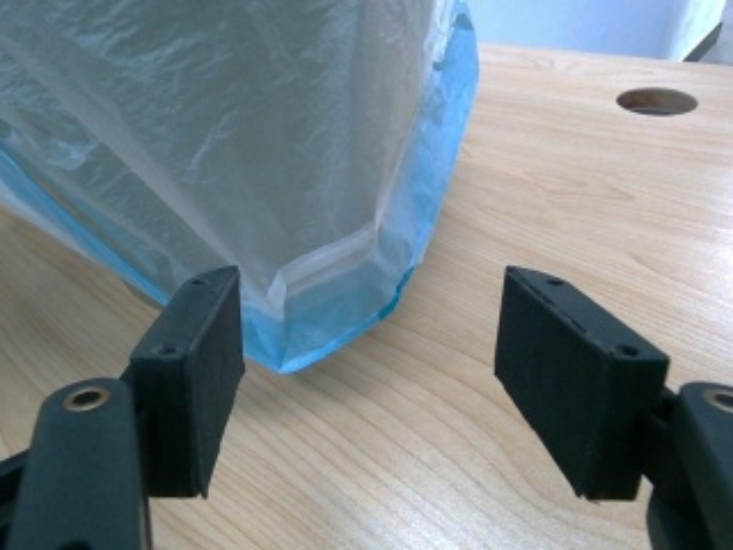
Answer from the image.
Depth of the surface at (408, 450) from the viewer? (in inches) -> Estimated at 7.0 inches.
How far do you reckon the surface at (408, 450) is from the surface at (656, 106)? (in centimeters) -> 33.3 centimeters or so.
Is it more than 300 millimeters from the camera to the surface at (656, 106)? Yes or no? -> Yes
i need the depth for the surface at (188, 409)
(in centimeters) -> Maybe 6.8 centimeters.
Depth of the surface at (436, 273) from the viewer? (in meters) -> Roughly 0.248 meters.
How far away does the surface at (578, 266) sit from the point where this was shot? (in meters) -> Estimated at 0.243 meters.
